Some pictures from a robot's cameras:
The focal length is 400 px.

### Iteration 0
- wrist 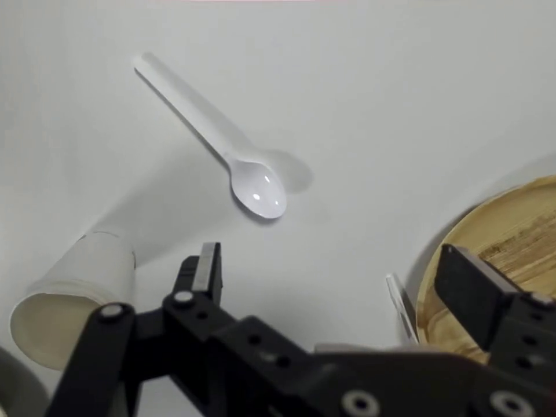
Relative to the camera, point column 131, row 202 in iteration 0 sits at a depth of 340 millimeters.

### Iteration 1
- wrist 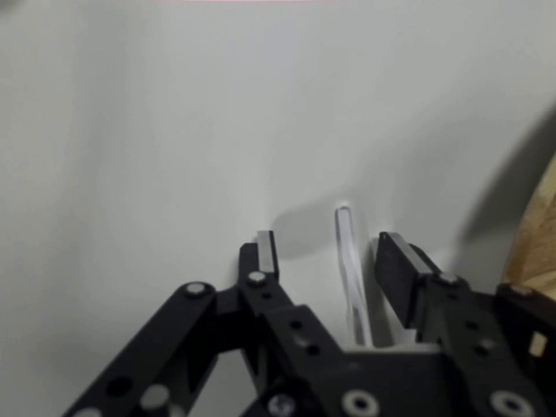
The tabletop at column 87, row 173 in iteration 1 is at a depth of 155 millimeters.
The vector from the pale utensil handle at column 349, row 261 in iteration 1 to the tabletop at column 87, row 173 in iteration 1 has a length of 116 millimeters.

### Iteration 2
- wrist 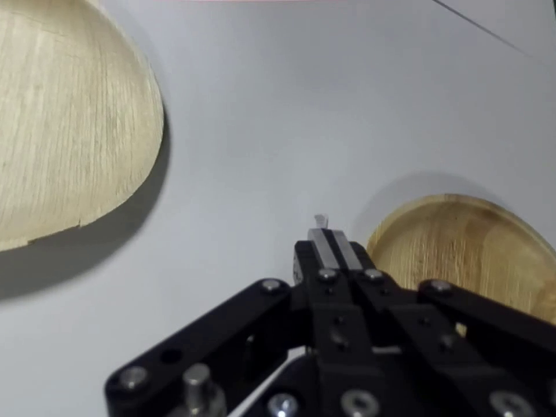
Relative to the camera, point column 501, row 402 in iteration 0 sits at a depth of 72 millimeters.
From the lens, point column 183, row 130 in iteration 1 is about 151 millimeters away.
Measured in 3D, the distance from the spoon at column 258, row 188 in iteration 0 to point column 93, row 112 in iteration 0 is 144 millimeters.
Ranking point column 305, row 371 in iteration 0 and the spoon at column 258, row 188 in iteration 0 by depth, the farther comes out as the spoon at column 258, row 188 in iteration 0.
